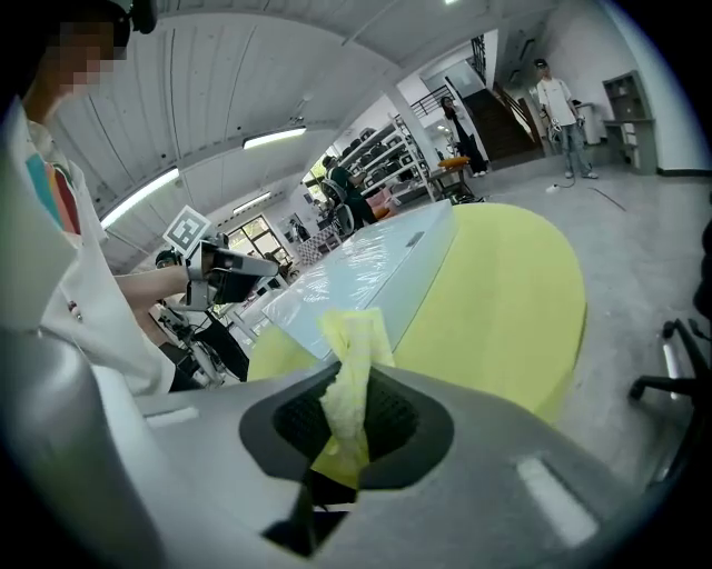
The depth at point (332, 186) is 2.11 metres.
The depth at point (407, 140) is 2.55 metres.
The depth at point (435, 169) is 2.69 metres.
The depth at point (277, 143) is 2.67 metres.
The depth at point (255, 210) is 4.94 metres.
The depth at point (378, 209) is 2.96 metres.
In camera coordinates, point (260, 155) has a depth of 2.69 metres.
